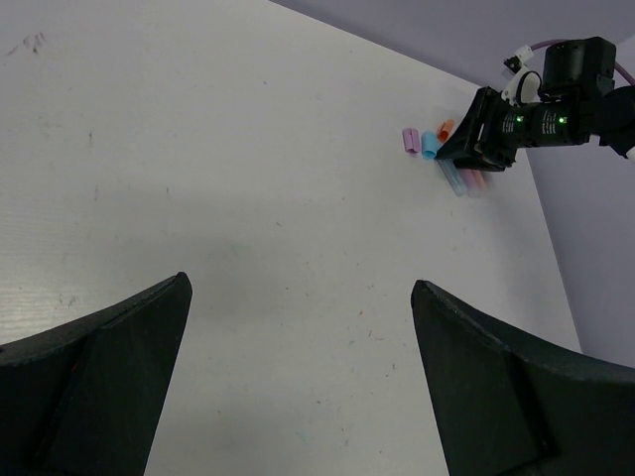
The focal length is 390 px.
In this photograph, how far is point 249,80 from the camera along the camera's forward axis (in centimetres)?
49.1

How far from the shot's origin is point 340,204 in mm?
513

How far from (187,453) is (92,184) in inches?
10.21

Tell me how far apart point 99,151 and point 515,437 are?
1.338 feet

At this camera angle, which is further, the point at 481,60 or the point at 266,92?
the point at 481,60

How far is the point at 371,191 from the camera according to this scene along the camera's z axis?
54.9 cm

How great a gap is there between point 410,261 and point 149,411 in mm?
472

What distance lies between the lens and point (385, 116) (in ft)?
2.009

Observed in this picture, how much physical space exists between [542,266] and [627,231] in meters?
0.162

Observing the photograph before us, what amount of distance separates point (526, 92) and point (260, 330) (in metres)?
0.502

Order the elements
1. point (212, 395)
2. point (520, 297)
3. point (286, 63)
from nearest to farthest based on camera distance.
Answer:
point (212, 395) < point (286, 63) < point (520, 297)

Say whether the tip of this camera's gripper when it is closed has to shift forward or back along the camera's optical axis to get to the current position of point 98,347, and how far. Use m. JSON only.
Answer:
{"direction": "back", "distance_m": 0.062}

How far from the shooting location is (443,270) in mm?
581

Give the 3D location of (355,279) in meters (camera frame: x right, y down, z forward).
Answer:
(0.050, 0.049, 0.491)

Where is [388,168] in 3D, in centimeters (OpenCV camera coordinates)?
(10.8, -10.8, 58.0)

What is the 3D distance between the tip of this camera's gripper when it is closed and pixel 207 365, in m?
0.261

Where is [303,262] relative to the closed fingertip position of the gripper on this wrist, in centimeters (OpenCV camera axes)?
(-0.9, 0.8, 30.8)

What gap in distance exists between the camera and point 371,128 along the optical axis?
1.926 feet

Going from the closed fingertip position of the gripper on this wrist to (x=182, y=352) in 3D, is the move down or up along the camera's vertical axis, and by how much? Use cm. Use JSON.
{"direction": "down", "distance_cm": 8.7}

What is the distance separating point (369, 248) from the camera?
51.7 centimetres

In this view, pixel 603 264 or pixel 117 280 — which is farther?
pixel 603 264

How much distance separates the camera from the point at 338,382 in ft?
1.435

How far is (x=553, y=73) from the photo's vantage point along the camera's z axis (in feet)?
1.564

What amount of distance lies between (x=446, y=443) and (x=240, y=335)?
0.309 m

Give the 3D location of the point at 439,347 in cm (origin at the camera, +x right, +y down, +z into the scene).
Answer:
(3.7, 3.2, 11.7)

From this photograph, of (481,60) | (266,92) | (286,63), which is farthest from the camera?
(481,60)

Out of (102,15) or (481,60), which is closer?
(102,15)
